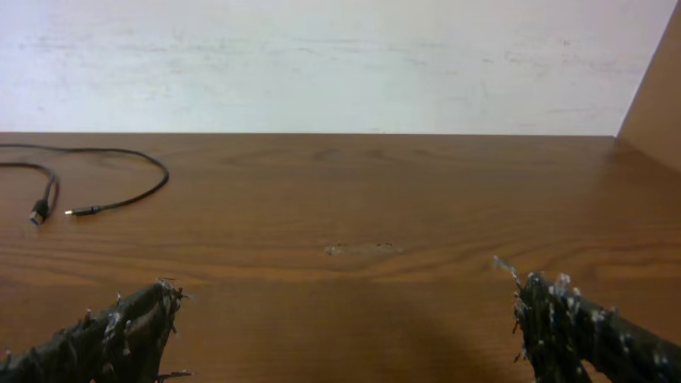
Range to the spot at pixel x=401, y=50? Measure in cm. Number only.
54.0

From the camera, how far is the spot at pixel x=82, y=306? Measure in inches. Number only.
11.4

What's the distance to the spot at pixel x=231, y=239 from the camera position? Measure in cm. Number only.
36.6

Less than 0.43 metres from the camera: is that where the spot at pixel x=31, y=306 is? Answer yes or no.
yes

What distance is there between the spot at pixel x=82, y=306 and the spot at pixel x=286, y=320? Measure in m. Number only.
0.175

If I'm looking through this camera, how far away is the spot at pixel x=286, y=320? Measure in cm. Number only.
28.3

